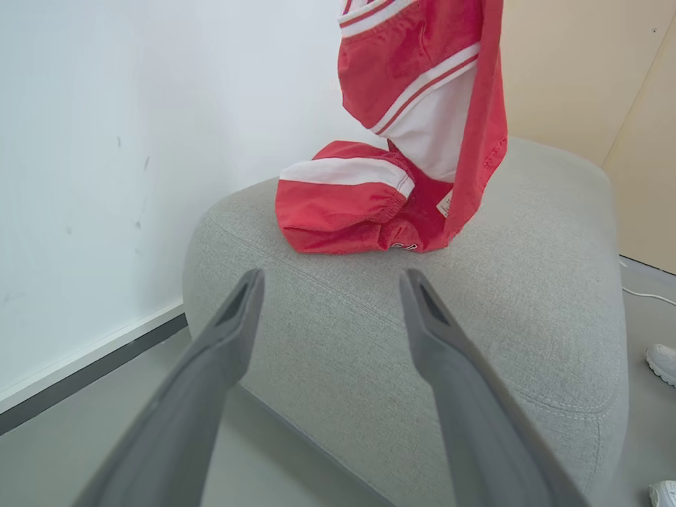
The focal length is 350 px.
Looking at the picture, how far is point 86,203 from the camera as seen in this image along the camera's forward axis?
0.448 metres

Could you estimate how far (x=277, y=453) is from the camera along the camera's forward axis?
0.501 m

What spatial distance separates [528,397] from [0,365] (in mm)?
635

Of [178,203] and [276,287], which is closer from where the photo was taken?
[276,287]

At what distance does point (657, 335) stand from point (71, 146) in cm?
140.0

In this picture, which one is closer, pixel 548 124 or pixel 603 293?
pixel 603 293

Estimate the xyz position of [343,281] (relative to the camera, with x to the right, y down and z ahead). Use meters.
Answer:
(0.007, 0.030, 0.365)

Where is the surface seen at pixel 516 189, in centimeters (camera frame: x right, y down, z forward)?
(31.2, -11.1, 59.7)

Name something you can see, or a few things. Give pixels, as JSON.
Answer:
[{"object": "hanging garment", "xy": [420, 77]}]

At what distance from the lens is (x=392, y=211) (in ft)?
1.175

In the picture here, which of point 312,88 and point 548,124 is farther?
point 548,124

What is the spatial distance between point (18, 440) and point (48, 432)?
0.123 ft

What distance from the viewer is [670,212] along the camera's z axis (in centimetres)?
118.6

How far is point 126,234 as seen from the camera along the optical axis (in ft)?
1.676

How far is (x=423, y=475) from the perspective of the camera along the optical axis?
331 mm

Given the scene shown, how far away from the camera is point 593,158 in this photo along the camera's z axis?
4.109 ft

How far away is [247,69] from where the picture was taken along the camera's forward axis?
23.05 inches

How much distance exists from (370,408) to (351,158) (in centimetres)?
27.5
